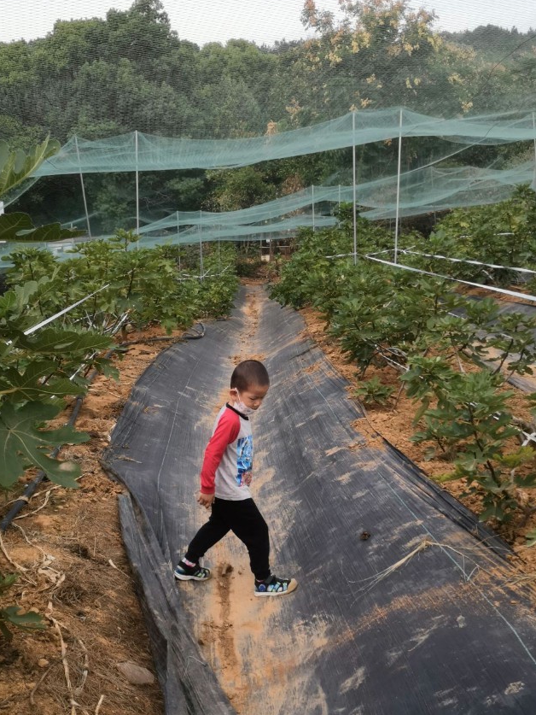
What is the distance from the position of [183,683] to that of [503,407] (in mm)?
1766

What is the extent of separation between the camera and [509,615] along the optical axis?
2.42 m

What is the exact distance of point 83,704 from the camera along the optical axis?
7.39ft

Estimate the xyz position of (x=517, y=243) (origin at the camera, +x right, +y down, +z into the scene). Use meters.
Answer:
(3.67, -1.67, 10.35)

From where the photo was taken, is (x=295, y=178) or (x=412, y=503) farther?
(x=295, y=178)

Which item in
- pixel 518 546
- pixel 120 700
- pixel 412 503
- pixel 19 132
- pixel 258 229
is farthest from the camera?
pixel 258 229

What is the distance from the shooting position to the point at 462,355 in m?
4.64

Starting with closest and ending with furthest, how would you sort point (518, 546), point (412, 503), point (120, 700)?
point (120, 700) → point (518, 546) → point (412, 503)

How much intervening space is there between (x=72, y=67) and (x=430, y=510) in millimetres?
13118

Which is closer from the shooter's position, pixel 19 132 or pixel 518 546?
pixel 518 546

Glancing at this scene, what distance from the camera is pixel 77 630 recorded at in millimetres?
2605

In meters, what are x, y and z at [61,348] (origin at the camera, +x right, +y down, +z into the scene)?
(-0.49, -0.02, 1.68)

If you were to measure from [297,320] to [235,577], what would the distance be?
732cm

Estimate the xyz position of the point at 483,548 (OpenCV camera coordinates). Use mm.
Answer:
(883, 783, 2886)

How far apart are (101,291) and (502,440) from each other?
4.64 metres

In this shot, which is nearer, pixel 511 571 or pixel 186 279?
pixel 511 571

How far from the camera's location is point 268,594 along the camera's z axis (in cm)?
342

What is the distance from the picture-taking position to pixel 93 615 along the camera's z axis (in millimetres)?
2784

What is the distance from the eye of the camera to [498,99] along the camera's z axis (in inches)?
459

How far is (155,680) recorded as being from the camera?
2.63 metres

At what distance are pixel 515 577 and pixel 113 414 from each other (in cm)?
347

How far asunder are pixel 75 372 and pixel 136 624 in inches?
94.4

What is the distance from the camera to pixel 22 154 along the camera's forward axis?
63.7 inches
